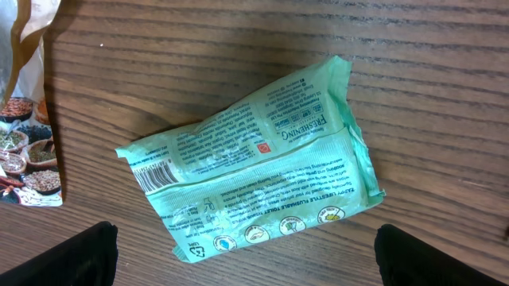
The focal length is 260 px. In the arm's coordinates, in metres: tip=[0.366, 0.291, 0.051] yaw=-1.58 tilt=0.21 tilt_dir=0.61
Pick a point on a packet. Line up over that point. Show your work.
Packet: at (257, 174)
Spot straight below the gripper: (260, 197)
Gap right in the image ≈ -0.002 m
Gap up in the image ≈ 0.012 m
Image right, in the arm's axes = (cos(yaw), sin(yaw)) = (cos(-1.58), sin(-1.58)) = (-0.009, -1.000)
Image up, in the arm's axes = (-sin(yaw), cos(yaw)) = (1.000, -0.009)
Move = gap right × image right + gap up × image up = -0.002 × (-0.009, -1.000) + 0.012 × (1.000, -0.009) = (0.012, 0.002) m
Goal = tip + move = (0.366, 0.291) + (0.012, 0.002) = (0.378, 0.293) m
Length of the move = √(0.012² + 0.002²) = 0.012 m
Lined up before the move (within 0.02 m)? 0.012 < 0.02, so yes
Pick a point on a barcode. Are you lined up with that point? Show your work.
Barcode: at (154, 177)
Spot straight below the gripper: (260, 197)
Gap right in the image ≈ -0.054 m
Gap up in the image ≈ 0.007 m
Image right, in the arm's axes = (cos(yaw), sin(yaw)) = (cos(-1.58), sin(-1.58)) = (-0.009, -1.000)
Image up, in the arm's axes = (-sin(yaw), cos(yaw)) = (1.000, -0.009)
Move = gap right × image right + gap up × image up = -0.054 × (-0.009, -1.000) + 0.007 × (1.000, -0.009) = (0.007, 0.054) m
Goal = tip + move = (0.366, 0.291) + (0.007, 0.054) = (0.373, 0.345) m
Length of the move = √(0.007² + 0.054²) = 0.054 m
Lined up (within 0.02 m)? 0.054 ≥ 0.02, so no
